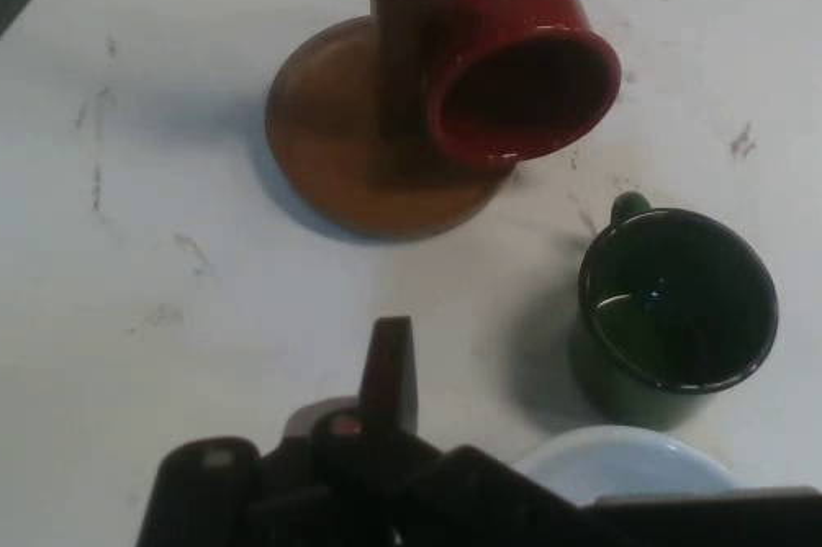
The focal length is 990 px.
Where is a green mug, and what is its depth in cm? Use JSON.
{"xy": [678, 305], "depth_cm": 48.7}
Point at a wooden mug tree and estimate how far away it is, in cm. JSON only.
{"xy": [390, 23], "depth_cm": 46.8}
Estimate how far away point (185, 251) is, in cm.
52.2
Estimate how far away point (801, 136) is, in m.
0.592
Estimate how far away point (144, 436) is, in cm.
47.0
